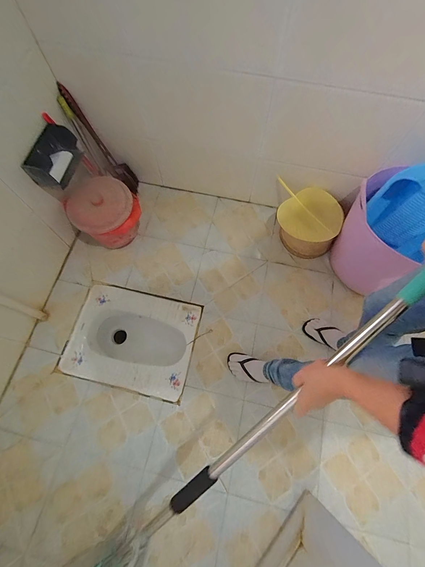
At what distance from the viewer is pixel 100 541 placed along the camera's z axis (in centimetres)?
84.6

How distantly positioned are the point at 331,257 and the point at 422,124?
0.543 m

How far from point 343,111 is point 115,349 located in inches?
51.02

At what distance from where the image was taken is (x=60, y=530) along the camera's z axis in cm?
84.9

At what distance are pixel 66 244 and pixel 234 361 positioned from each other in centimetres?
88.1

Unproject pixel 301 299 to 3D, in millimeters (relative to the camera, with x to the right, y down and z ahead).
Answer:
(382, 70, 1147)

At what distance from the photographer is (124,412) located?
0.988m

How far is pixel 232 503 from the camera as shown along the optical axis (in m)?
0.885

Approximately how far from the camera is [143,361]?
1.072 meters

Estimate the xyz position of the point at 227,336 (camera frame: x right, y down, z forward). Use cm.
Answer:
(6.0, 21.5, 108.5)

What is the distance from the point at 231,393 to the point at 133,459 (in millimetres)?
409

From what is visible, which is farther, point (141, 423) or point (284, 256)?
point (284, 256)

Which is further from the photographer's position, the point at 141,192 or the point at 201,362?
the point at 141,192

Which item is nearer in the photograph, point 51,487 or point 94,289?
point 51,487

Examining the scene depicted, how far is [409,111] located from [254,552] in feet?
4.642

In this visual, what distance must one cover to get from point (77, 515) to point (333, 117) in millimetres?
1527

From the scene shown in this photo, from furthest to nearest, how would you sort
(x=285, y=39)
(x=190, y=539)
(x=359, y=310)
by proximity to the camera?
(x=359, y=310)
(x=190, y=539)
(x=285, y=39)

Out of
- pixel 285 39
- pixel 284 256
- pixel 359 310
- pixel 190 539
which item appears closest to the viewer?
pixel 285 39

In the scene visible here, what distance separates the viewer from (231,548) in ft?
2.720

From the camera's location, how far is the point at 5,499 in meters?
0.879

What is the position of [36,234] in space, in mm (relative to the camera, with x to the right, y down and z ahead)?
(-700, -194, 1055)

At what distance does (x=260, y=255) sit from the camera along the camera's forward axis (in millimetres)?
1217

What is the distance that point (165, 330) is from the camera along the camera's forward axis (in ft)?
3.653
